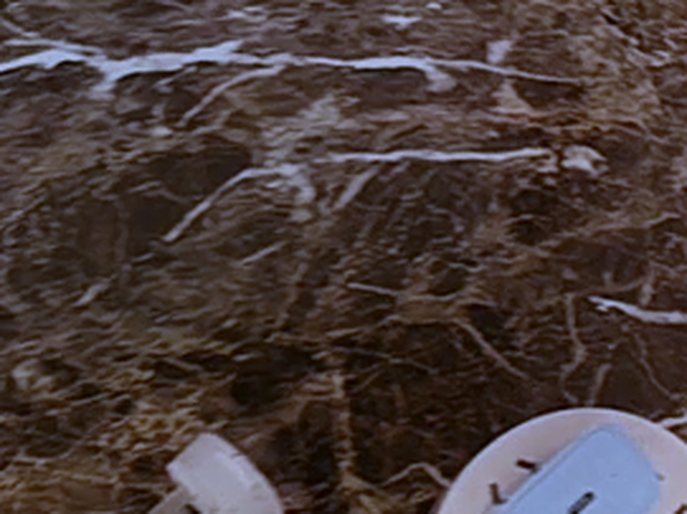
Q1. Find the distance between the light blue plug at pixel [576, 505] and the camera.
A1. Depth: 21.0 cm.

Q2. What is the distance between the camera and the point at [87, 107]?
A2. Roughly 33.3 cm.

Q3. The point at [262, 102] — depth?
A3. Depth: 33.4 cm.

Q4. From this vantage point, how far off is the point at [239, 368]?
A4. Maybe 29.4 cm.

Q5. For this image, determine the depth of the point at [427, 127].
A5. Estimated at 32.9 cm.

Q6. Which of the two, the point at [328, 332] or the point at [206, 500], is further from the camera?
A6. Probably the point at [328, 332].

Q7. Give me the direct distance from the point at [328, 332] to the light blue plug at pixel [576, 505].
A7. Somewhere around 11.6 cm.

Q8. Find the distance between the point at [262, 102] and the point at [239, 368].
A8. Just about 10.6 cm.

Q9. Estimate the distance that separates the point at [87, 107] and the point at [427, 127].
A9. My estimate is 13.4 cm.

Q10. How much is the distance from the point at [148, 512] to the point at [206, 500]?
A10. They're about 3.8 cm apart.

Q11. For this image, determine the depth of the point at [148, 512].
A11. Depth: 27.5 cm.

